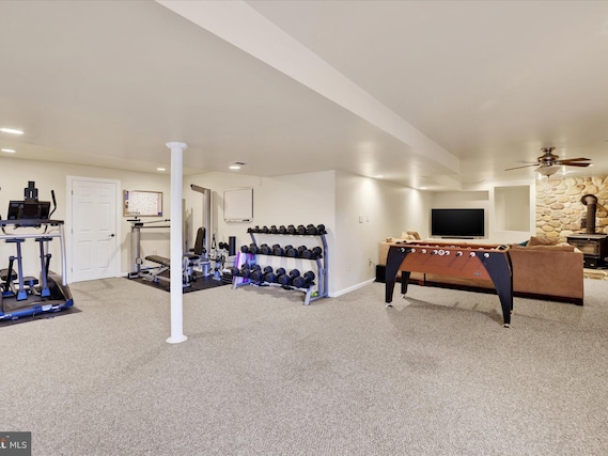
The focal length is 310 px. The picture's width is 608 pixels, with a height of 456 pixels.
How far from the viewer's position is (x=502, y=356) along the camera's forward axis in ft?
9.47

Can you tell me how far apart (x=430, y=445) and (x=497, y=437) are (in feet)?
1.38

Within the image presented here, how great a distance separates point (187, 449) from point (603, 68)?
11.7 feet

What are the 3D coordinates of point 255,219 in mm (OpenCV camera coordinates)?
(-976, -172, 6274)

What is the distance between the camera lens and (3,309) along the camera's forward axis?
3.79 meters

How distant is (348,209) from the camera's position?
18.1 feet

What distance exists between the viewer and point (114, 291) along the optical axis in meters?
5.35

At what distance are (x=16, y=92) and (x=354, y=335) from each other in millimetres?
3439

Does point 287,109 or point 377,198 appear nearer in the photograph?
point 287,109

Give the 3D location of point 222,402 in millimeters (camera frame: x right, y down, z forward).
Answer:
(-565, 1208, 2151)

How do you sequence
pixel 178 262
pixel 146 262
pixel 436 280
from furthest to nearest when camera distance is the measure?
pixel 146 262
pixel 436 280
pixel 178 262

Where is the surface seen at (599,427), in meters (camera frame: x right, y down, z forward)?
(1.79, 1.21, 1.91)

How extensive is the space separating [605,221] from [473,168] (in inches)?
165

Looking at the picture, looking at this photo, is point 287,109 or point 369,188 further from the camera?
point 369,188

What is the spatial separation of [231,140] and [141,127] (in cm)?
85

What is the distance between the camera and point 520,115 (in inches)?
121

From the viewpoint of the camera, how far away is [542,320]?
386 centimetres

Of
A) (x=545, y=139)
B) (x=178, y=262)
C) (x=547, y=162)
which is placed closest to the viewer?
(x=178, y=262)

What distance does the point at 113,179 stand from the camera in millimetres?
6584

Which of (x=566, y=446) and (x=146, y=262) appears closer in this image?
(x=566, y=446)

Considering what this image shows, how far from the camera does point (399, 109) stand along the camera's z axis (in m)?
2.93

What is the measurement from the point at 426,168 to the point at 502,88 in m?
2.46

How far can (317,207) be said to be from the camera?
5333mm
